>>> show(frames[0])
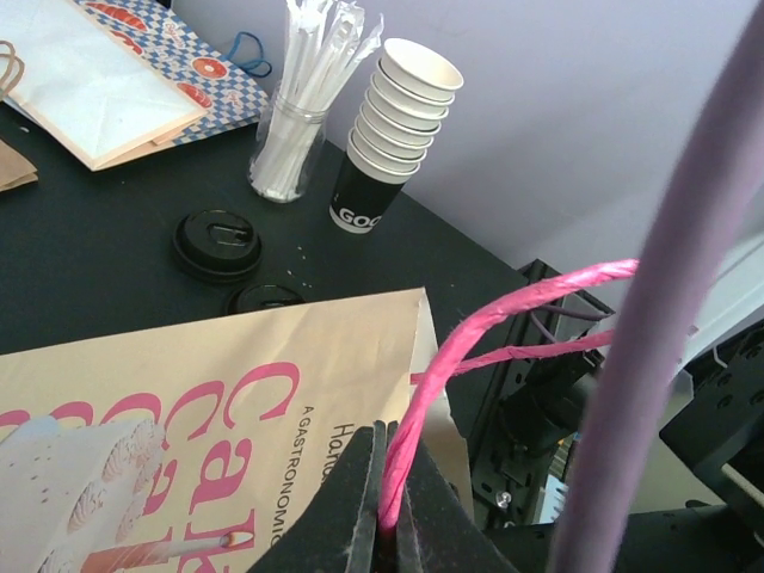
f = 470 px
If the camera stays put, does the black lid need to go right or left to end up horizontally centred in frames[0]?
right
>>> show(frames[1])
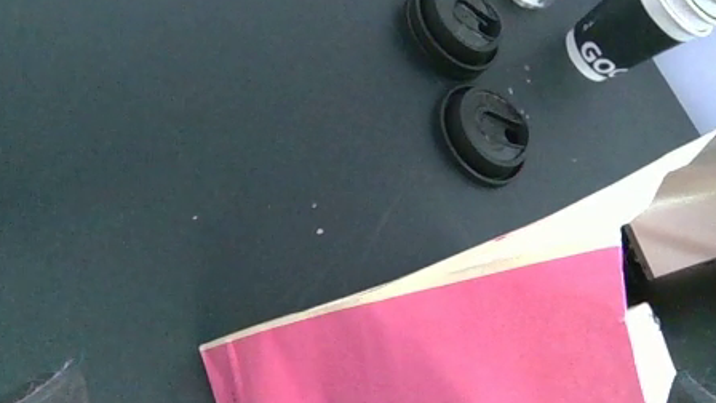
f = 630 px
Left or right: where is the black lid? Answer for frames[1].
right
